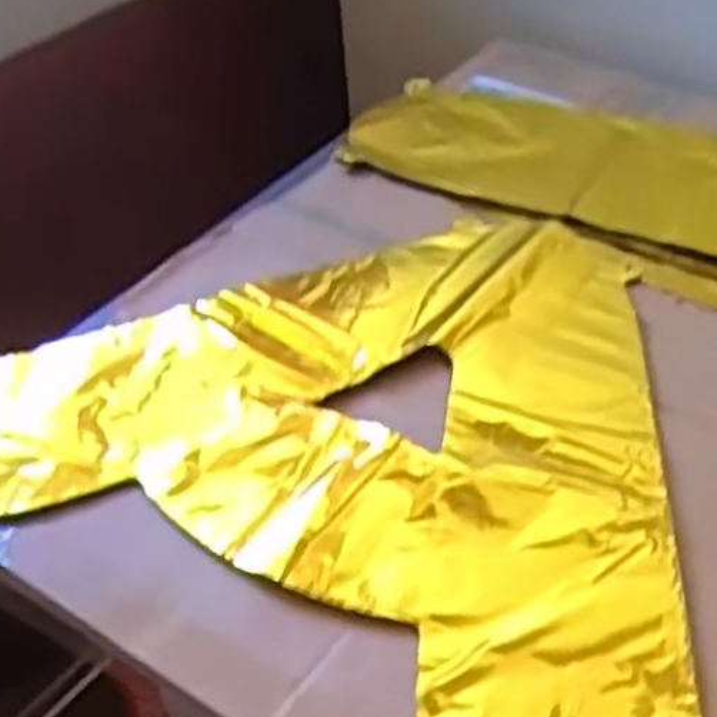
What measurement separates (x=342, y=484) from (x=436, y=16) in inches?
29.71

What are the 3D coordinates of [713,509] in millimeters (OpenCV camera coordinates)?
(164, 70, 462)

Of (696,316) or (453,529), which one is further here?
(696,316)

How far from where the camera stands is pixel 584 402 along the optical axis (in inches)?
20.15

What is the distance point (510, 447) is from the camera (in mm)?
492

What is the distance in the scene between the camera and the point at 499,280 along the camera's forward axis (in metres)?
0.585

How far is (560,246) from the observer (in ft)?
1.993

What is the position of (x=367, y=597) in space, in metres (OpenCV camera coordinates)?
(0.004, 0.103, 0.436)

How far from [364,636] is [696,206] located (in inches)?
14.77

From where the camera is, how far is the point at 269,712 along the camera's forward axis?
1.330 feet

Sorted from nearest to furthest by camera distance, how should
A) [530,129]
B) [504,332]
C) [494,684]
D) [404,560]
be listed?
[494,684]
[404,560]
[504,332]
[530,129]

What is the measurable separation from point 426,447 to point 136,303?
0.702ft

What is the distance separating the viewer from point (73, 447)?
0.508 metres

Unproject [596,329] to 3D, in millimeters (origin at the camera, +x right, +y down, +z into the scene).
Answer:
(129, -16, 550)

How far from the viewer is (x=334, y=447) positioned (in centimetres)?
50.0

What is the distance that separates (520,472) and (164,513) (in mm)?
168

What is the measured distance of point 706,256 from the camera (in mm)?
614

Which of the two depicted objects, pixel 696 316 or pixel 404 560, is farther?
pixel 696 316

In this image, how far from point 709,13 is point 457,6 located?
0.275 m

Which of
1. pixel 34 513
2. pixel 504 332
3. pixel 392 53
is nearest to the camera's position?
pixel 34 513

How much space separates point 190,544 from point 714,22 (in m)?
0.915

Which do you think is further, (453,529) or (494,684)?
(453,529)

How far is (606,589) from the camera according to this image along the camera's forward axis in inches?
16.96
